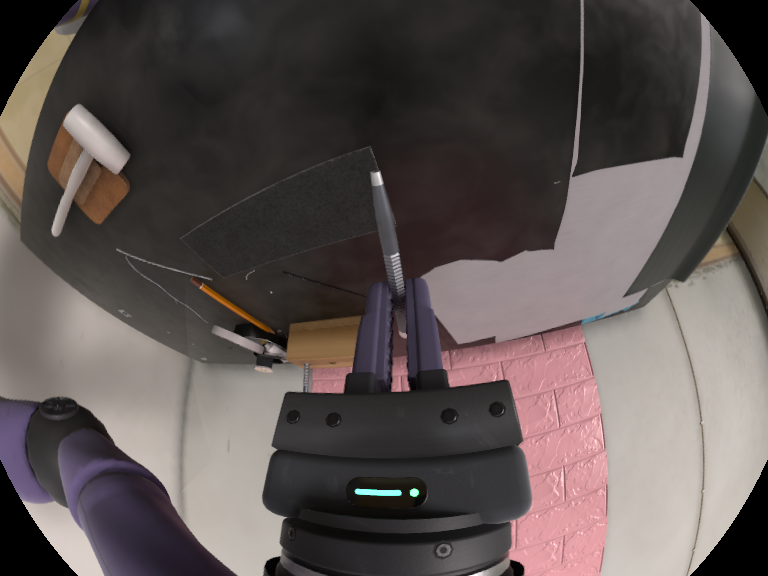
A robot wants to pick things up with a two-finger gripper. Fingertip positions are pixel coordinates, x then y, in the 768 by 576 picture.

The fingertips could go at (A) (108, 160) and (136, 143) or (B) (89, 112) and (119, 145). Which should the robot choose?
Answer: A

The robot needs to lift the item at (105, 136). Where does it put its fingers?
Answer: [[82, 90], [132, 170]]

